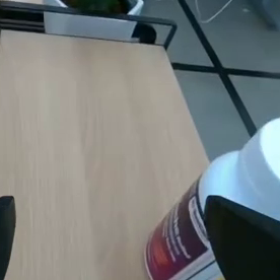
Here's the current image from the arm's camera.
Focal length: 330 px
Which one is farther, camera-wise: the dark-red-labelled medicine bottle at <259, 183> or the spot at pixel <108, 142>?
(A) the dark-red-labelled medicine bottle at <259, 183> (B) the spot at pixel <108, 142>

(B) the spot at pixel <108, 142>

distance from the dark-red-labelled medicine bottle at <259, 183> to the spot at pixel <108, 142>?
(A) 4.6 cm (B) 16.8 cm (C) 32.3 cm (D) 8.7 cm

(B) 16.8 cm

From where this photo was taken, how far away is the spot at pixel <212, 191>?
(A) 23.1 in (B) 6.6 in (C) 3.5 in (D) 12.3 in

(B) 6.6 in

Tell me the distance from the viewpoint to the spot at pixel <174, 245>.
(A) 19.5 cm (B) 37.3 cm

(A) 19.5 cm

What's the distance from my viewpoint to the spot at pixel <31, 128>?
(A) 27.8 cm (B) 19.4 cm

(A) 27.8 cm

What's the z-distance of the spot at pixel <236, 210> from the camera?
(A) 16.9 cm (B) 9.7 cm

(B) 9.7 cm

